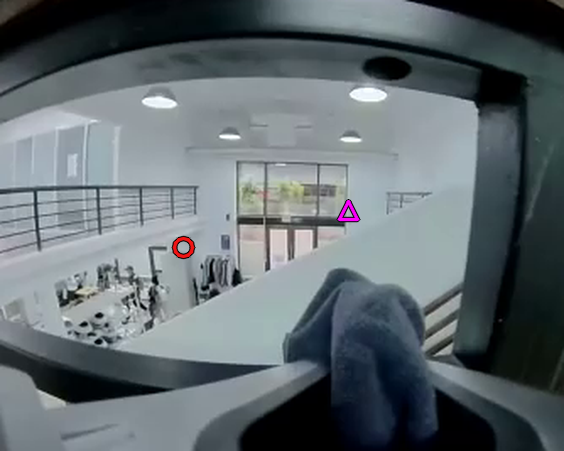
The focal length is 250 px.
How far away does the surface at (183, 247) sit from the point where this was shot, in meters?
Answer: 8.59
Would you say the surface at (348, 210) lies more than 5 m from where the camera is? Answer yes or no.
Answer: yes
